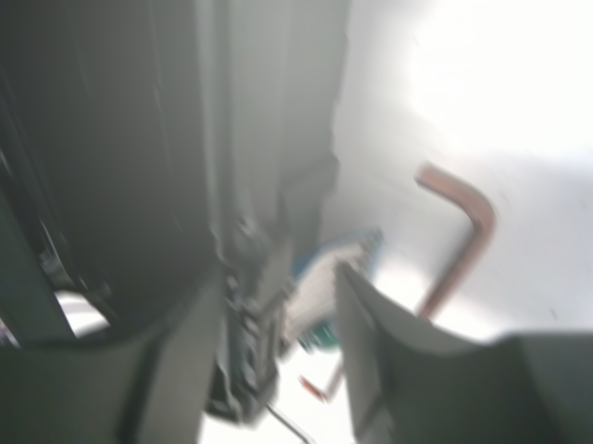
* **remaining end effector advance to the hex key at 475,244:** 3 cm
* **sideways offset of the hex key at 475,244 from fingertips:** 10 cm to the right
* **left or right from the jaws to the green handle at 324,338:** Right
